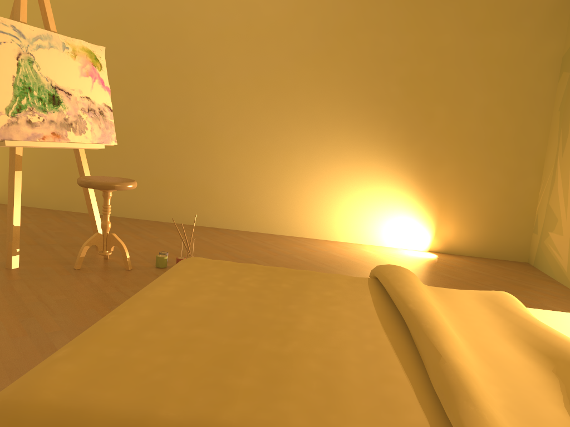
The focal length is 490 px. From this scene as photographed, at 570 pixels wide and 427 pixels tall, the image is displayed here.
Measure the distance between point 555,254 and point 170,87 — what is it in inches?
143

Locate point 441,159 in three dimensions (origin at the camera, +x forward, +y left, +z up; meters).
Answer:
(4.42, -1.40, 0.48)

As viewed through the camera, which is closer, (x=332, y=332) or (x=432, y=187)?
(x=332, y=332)

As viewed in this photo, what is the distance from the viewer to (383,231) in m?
4.56

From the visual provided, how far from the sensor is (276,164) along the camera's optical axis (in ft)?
15.1

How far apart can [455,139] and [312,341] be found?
3.66 meters

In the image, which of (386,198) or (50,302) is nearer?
(50,302)

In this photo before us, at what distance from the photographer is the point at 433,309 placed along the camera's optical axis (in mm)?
1294

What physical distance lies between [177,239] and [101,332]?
2992mm

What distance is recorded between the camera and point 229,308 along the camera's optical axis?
133cm

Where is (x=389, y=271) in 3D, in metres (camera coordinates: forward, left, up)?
(1.67, -0.35, -0.19)

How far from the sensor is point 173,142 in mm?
4667

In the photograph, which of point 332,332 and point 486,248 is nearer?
point 332,332

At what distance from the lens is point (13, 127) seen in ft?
9.39

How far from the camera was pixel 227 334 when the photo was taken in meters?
1.15

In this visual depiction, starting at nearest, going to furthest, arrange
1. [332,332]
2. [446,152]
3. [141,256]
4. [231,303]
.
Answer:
[332,332] → [231,303] → [141,256] → [446,152]

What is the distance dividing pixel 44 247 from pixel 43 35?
55.1 inches

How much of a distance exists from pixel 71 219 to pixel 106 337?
3732mm

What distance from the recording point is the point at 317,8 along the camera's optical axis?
4360 mm

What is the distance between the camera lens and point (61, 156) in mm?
4810

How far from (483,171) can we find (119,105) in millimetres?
3414

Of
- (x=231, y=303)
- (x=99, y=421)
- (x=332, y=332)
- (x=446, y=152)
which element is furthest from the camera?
(x=446, y=152)

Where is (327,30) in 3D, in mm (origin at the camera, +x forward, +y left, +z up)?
(4378, -378, 1622)
